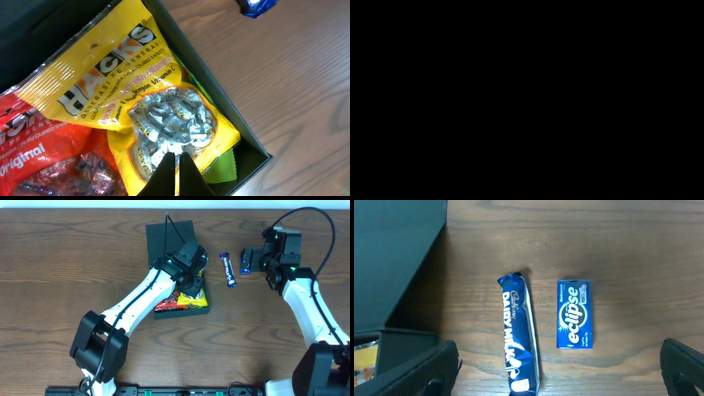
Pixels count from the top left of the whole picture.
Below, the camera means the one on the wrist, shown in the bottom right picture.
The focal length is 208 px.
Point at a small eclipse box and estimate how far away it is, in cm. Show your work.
Pixel: (575, 315)
Endpoints: (574, 280), (574, 348)
Apparent size = 348 − 280 = 68 px
Actual size ≈ 7.7 cm
Depth = focal length × actual size / apparent size = 208 × 7.7 / 68 = 23.6 cm
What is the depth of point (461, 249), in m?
0.296
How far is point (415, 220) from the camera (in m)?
0.318
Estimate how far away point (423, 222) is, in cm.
31.5
